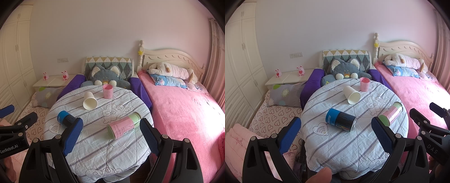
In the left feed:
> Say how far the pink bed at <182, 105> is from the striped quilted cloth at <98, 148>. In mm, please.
~911 mm
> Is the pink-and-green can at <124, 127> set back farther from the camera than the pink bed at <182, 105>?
no
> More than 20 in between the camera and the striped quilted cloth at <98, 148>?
no
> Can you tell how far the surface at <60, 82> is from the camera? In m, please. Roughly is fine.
~1.25 m
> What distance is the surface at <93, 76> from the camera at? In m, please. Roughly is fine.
~1.11 m
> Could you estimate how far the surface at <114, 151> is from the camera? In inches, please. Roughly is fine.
~11 in
